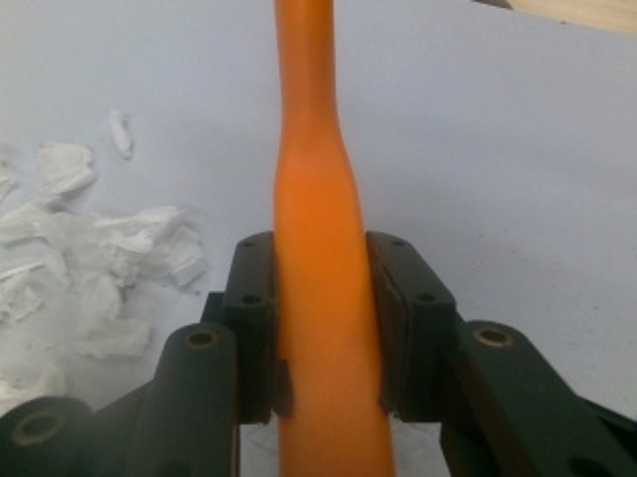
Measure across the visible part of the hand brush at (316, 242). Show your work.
Real size ≈ 2.0 cm
Endpoints: (273, 244), (366, 241)
Size in the image = √((366 - 273)² + (244 - 241)²) = 93 px
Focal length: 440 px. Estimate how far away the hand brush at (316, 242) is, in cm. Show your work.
Distance from the camera = focal length × real size / size in the image = 440 × 2.0 / 93 = 9.5 cm
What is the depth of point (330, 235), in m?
0.09
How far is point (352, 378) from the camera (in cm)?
8.1
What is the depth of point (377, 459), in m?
0.07
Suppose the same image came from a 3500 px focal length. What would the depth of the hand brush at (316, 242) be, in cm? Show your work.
Distance from the camera = focal length × real size / size in the image = 3500 × 2.0 / 93 = 75.3 cm
